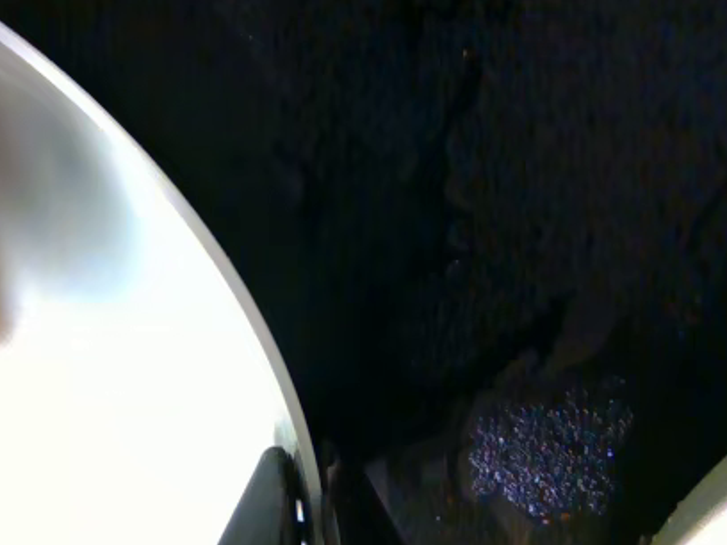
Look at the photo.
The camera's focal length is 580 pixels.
Operator: Kindly provide the distance between the surface at <294, 433> and the surface at <690, 257>. Answer in cm.
Robot: 6.3
Operator: How far is the surface at <645, 367> from where the picture was taken, in cm?
Robot: 9.3
Operator: how far between the surface at <498, 439> and the surface at <645, 367>
Answer in cm.
Robot: 2.5
Operator: Report the depth value at the surface at <8, 107>. Answer in cm.
Robot: 8.1
Operator: Find out if the surface at <73, 205> is farther than 4 centimetres from the camera
Reply YES or NO.
Robot: YES.
